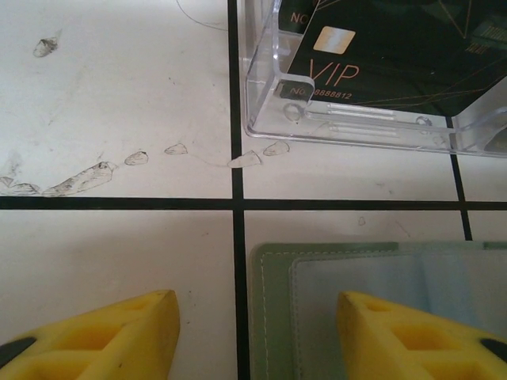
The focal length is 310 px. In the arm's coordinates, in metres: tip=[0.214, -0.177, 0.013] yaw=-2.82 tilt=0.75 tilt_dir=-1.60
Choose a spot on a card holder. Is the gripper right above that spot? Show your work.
Card holder: pixel (372, 277)
Where the gripper would land: (249, 303)
Offset right in the image ≈ 0.046 m
Offset up in the image ≈ 0.008 m
Image right, in the arm's axes = (cos(yaw), sin(yaw)) = (cos(-2.82), sin(-2.82)) = (-0.949, -0.316)
Image up, in the arm's axes = (-sin(yaw), cos(yaw)) = (0.316, -0.949)
Move = offset right × image right + offset up × image up = 0.046 × (-0.949, -0.316) + 0.008 × (0.316, -0.949) = (-0.041, -0.022) m
Goal = tip + move = (0.214, -0.177) + (-0.041, -0.022) = (0.173, -0.199) m
Length of the move = √((-0.041)² + (-0.022)²) = 0.047 m
Lined up (within 0.02 m)? 0.047 ≥ 0.02, so no
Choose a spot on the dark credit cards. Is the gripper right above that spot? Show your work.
Dark credit cards: pixel (395, 55)
Where the gripper would land: (249, 303)
Offset right in the image ≈ 0.043 m
Offset up in the image ≈ 0.081 m
Image right, in the arm's axes = (cos(yaw), sin(yaw)) = (cos(-2.82), sin(-2.82)) = (-0.949, -0.316)
Image up, in the arm's axes = (-sin(yaw), cos(yaw)) = (0.316, -0.949)
Move = offset right × image right + offset up × image up = 0.043 × (-0.949, -0.316) + 0.081 × (0.316, -0.949) = (-0.015, -0.090) m
Goal = tip + move = (0.214, -0.177) + (-0.015, -0.090) = (0.199, -0.267) m
Length of the move = √((-0.015)² + (-0.090)²) = 0.091 m
Lined up (within 0.02 m)? 0.091 ≥ 0.02, so no
